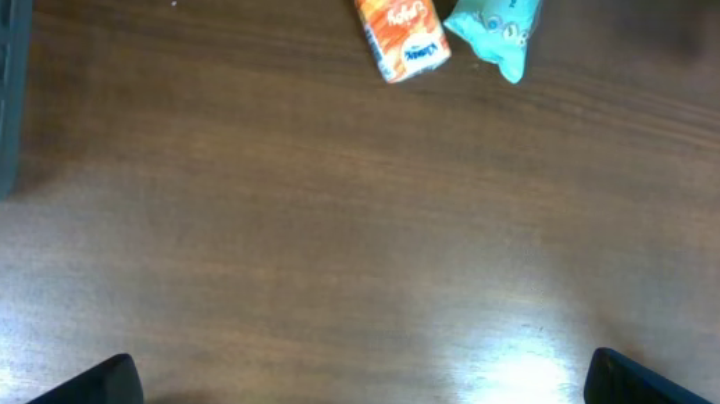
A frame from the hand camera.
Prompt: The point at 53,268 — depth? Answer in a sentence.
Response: The range from the camera to the point at 53,268 is 14.0 inches.

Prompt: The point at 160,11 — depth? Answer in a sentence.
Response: The range from the camera to the point at 160,11 is 13.8 inches.

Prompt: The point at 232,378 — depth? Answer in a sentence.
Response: The range from the camera to the point at 232,378 is 15.1 inches.

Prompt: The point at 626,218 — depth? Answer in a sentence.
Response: The range from the camera to the point at 626,218 is 16.5 inches.

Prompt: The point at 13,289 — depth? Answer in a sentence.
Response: The range from the camera to the point at 13,289 is 13.9 inches.

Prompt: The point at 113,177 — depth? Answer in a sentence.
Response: The range from the camera to the point at 113,177 is 14.0 inches.

